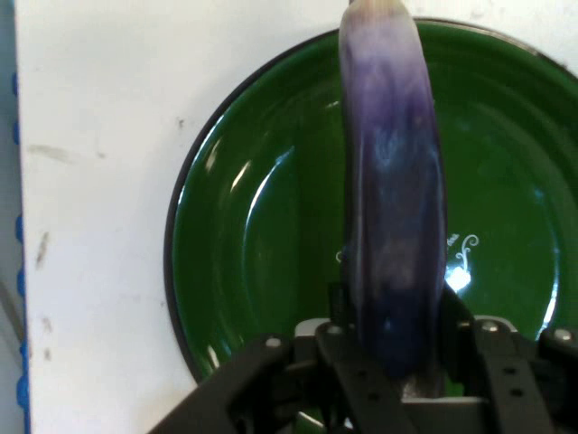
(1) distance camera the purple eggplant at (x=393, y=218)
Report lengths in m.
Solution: 0.157m.
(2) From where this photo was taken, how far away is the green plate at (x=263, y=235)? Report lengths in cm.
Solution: It's roughly 27.7cm from the lens.
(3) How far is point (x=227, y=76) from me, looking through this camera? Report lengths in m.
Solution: Point (x=227, y=76) sits about 0.298m away.
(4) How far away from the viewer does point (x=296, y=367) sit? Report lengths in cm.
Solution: The depth is 13.1cm.
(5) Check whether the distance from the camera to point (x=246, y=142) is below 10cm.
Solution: no
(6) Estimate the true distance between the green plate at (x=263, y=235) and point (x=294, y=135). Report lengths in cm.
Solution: It comes to 5.4cm.
